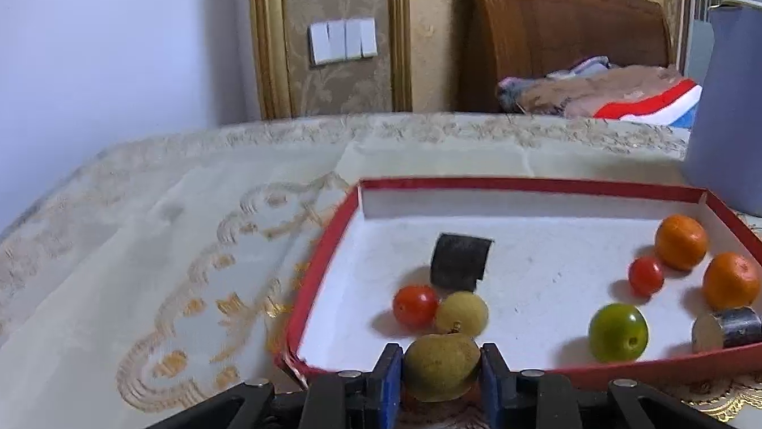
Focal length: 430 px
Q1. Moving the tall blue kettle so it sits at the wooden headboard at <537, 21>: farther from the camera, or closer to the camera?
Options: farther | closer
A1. farther

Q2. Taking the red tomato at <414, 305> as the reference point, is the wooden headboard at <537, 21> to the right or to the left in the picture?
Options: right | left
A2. right

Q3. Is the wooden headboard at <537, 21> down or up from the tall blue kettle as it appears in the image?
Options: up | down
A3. up

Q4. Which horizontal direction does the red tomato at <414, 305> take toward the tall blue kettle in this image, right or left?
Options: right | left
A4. right

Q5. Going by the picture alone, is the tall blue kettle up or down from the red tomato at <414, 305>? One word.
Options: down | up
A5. up

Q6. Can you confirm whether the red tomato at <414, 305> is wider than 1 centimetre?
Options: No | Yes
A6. Yes

